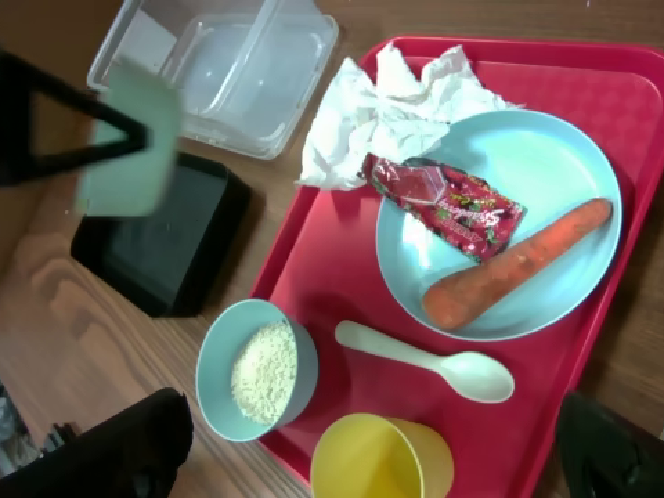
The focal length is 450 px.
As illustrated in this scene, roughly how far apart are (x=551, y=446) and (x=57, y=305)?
0.693 metres

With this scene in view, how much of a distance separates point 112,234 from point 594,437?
0.691 m

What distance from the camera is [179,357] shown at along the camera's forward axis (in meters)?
0.515

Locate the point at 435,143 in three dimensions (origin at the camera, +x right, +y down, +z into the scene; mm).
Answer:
(84, -86, 357)

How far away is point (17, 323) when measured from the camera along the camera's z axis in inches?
29.82

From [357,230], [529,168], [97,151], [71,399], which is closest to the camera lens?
[97,151]

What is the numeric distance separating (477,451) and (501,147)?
0.766 feet

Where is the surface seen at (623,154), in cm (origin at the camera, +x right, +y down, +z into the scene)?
(21.0, -6.8, 30.4)

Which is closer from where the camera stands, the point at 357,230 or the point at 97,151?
the point at 97,151

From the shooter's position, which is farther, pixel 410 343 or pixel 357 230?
pixel 357 230

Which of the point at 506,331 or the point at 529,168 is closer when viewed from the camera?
the point at 506,331

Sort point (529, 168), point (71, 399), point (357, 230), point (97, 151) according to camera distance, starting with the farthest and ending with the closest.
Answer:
point (71, 399) > point (357, 230) > point (529, 168) > point (97, 151)

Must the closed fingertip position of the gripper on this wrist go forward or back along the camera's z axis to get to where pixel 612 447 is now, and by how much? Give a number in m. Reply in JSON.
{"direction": "back", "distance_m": 0.024}

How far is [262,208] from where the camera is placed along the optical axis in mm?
508

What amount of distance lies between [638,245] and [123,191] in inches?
13.60

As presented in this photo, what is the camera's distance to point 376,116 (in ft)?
1.338

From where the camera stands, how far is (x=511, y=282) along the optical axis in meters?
0.296

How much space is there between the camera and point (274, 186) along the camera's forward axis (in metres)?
0.507

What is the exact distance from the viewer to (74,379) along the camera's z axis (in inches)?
24.40

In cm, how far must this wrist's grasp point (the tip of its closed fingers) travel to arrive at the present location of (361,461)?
24.1

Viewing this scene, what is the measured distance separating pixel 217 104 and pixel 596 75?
331mm

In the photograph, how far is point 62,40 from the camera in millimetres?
805

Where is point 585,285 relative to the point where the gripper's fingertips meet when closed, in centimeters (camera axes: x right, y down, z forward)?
(16.0, -1.0, 18.7)

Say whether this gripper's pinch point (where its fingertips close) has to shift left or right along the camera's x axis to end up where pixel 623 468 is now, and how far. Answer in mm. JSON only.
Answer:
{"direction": "right", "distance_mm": 38}

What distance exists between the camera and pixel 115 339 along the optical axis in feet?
1.944

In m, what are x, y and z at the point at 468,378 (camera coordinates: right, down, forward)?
(0.098, 0.092, 0.313)

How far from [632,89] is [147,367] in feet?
1.825
